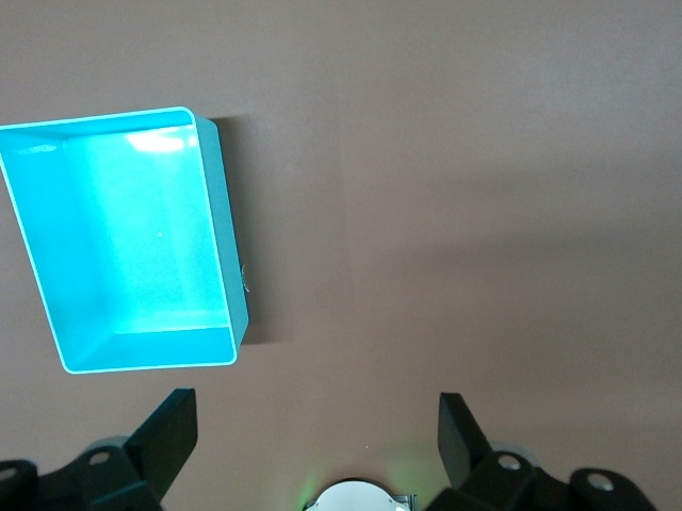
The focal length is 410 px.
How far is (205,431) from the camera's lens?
27.12 inches

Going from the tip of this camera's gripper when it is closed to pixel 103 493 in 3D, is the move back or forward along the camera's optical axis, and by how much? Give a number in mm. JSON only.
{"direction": "back", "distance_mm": 71}

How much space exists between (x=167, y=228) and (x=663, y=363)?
0.771 meters

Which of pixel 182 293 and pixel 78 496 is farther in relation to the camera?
pixel 182 293

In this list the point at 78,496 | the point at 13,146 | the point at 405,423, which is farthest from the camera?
the point at 405,423

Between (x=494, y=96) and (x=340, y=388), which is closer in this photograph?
(x=494, y=96)

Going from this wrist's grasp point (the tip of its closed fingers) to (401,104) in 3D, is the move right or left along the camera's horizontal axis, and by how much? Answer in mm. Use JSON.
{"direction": "right", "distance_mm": 85}

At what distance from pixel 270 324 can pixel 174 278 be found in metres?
0.159

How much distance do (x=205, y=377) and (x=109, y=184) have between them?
326mm

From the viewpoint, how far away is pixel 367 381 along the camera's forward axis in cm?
65.1

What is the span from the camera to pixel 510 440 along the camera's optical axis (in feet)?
2.198

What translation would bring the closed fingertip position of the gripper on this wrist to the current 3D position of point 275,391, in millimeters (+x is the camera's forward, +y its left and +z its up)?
(499, 101, -149)

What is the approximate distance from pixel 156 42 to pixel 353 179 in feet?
1.023

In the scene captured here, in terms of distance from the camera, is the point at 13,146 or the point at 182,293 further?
the point at 182,293

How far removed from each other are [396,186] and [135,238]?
1.268ft

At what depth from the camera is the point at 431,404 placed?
65.7cm

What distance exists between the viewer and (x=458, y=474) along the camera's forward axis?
4.89 inches

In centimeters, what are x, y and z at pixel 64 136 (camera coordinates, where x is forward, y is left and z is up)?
(55.1, 37.7, 16.6)

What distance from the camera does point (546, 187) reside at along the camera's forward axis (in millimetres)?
562

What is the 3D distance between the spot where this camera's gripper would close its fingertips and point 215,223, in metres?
0.395

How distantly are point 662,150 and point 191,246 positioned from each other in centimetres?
66.1

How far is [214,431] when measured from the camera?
68.8 cm

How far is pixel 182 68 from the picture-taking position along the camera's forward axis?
0.540 meters

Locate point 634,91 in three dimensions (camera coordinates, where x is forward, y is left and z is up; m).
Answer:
(0.526, -0.372, 0.217)

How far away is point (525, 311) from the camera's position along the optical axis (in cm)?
61.0

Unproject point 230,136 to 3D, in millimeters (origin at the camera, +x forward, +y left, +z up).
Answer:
(561, 155, 168)

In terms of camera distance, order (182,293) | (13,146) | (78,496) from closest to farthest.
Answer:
(78,496) < (13,146) < (182,293)
